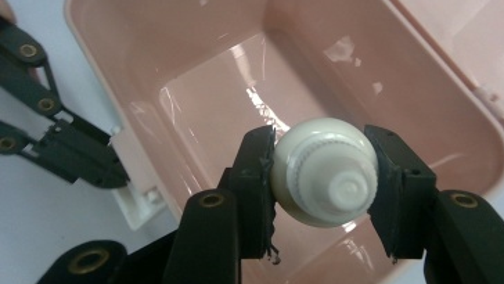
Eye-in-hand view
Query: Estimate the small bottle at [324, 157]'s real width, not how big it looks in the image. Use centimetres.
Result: 3 centimetres
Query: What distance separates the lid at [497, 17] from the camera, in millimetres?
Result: 227 millimetres
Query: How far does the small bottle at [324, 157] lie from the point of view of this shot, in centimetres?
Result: 8 centimetres
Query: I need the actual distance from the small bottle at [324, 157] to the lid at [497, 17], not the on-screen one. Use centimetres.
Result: 23 centimetres
